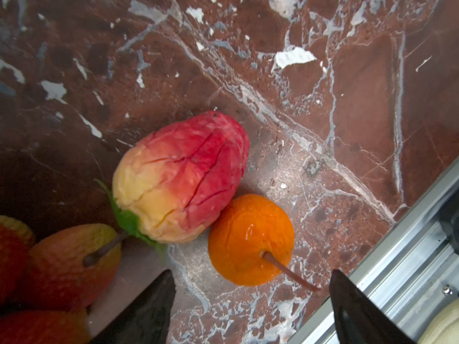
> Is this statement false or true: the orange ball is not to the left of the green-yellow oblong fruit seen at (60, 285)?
True.
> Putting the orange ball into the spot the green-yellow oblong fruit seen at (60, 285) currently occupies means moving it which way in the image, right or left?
Left.
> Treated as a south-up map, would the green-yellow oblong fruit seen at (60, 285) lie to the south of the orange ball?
No.
